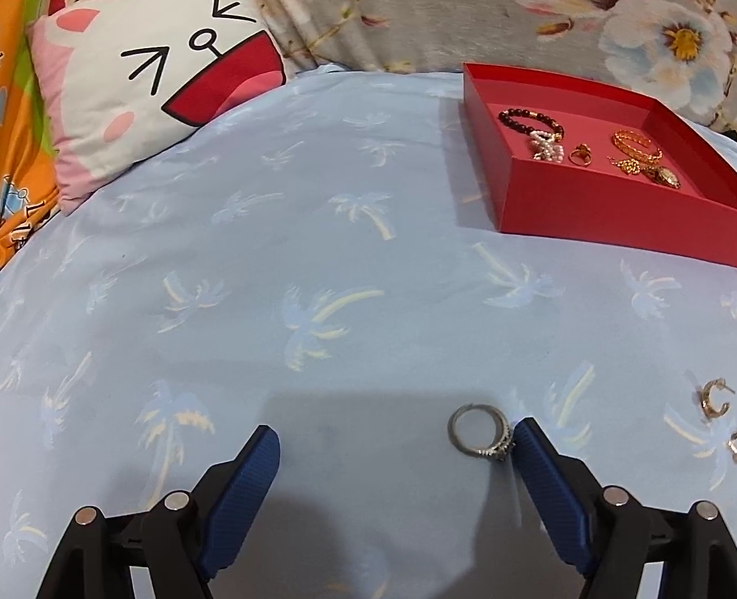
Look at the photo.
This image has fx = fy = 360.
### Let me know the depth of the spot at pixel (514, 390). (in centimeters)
approx. 12.4 cm

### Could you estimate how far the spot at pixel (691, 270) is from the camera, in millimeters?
approx. 161 mm

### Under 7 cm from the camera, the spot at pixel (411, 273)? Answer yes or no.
no

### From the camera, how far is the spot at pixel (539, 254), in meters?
approx. 0.176 m

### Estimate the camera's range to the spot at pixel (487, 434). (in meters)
approx. 0.113 m

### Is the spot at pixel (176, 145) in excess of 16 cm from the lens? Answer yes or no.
yes

